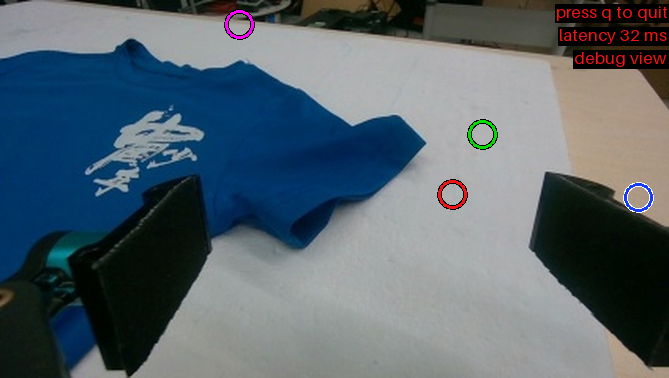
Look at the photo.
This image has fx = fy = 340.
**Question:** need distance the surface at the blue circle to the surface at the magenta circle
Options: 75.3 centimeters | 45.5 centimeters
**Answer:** 45.5 centimeters

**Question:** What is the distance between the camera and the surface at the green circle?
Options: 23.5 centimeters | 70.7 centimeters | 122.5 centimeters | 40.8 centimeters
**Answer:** 23.5 centimeters

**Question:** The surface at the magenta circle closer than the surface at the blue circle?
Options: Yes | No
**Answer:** No

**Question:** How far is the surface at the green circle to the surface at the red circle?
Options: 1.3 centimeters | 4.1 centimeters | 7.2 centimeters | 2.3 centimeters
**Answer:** 7.2 centimeters

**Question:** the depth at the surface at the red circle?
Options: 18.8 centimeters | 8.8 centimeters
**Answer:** 18.8 centimeters

